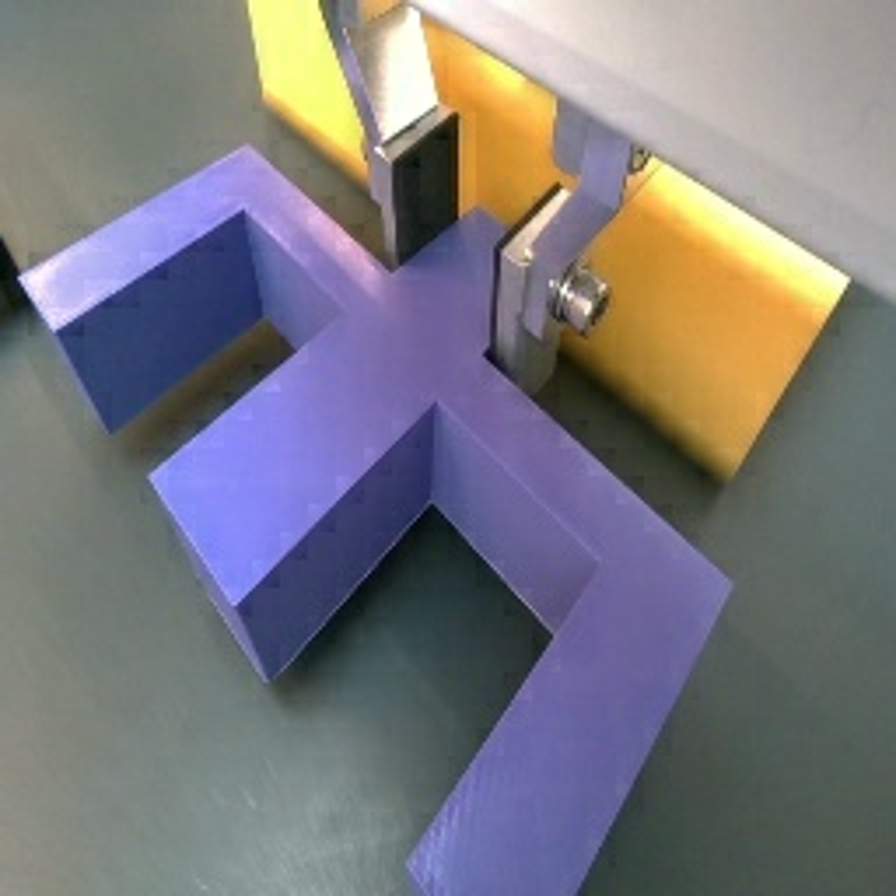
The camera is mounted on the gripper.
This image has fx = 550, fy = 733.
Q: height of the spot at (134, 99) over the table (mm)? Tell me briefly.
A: It's 0 mm up.
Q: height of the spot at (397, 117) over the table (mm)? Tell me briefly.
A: Its height is 59 mm.
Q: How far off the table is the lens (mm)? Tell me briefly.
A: The camera is at 130 mm.
